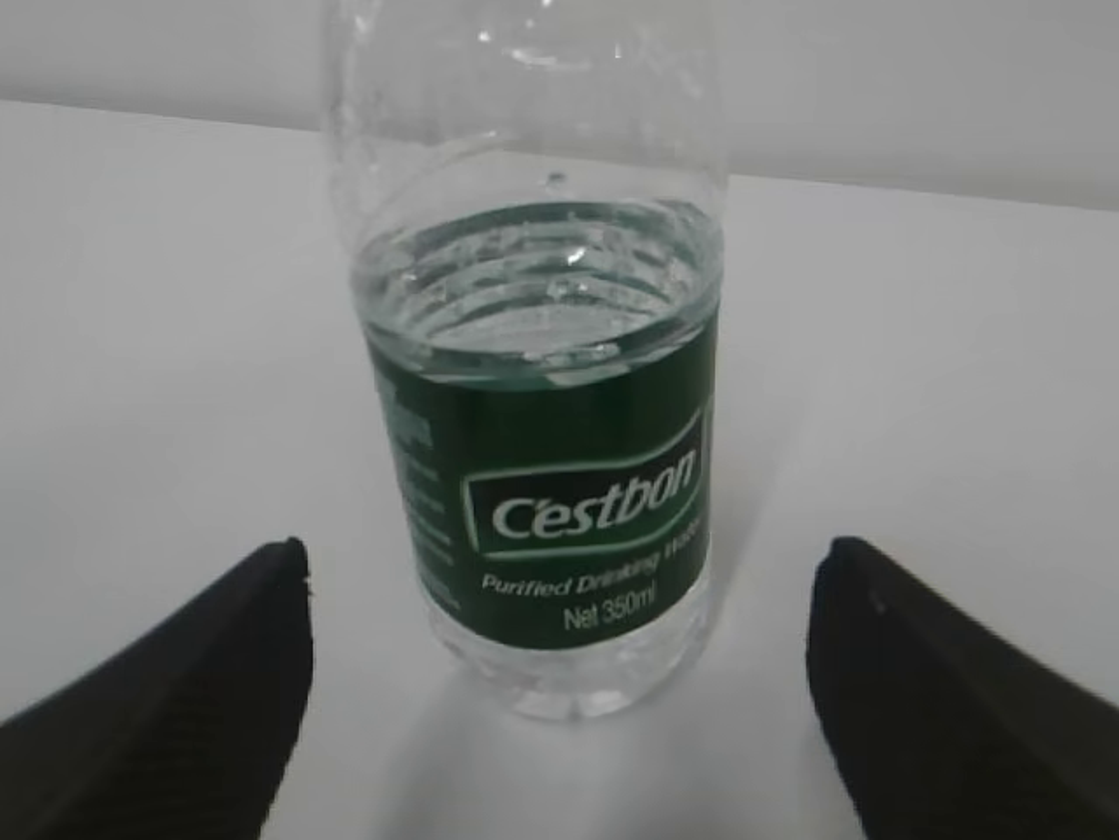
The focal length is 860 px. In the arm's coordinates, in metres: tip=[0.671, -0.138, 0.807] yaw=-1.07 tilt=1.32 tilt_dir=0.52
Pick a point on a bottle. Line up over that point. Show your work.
Bottle: pixel (541, 440)
Spot straight below the gripper: (567, 760)
Offset right in the image ≈ -0.002 m
Offset up in the image ≈ 0.011 m
Image right, in the arm's axes = (cos(yaw), sin(yaw)) = (cos(-1.07), sin(-1.07)) = (0.480, -0.877)
Image up, in the arm's axes = (-sin(yaw), cos(yaw)) = (0.877, 0.480)
Move = offset right × image right + offset up × image up = -0.002 × (0.480, -0.877) + 0.011 × (0.877, 0.480) = (0.009, 0.007) m
Goal = tip + move = (0.671, -0.138) + (0.009, 0.007) = (0.680, -0.131) m
Length of the move = √(0.009² + 0.007²) = 0.011 m
Already lined up (within 0.02 m)? 0.011 < 0.02, so yes
